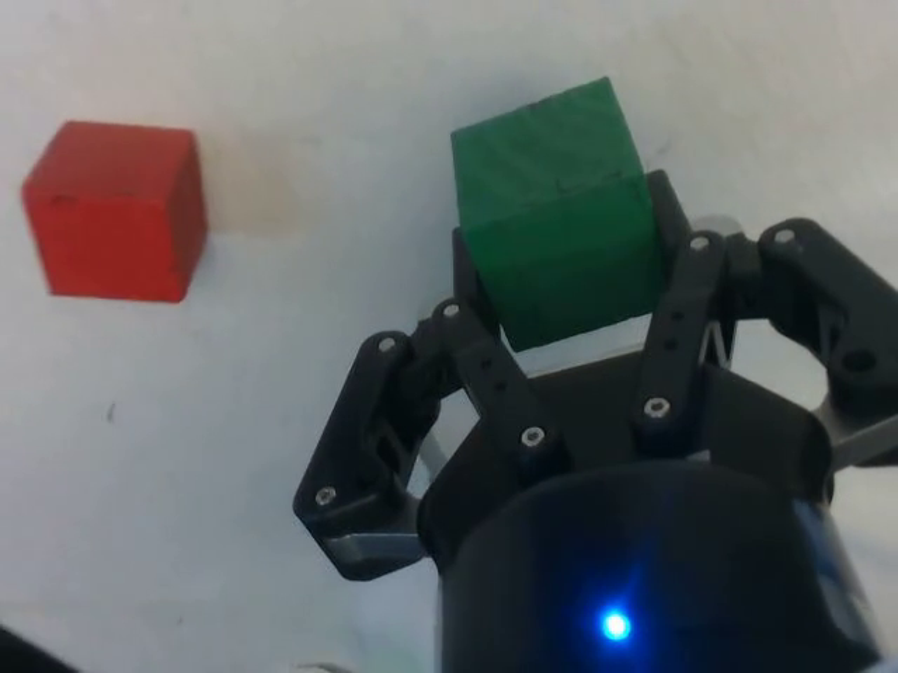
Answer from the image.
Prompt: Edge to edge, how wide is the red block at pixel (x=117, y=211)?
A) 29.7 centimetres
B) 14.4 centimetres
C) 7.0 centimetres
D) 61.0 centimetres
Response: C

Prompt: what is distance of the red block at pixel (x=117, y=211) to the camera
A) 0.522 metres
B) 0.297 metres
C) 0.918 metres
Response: B

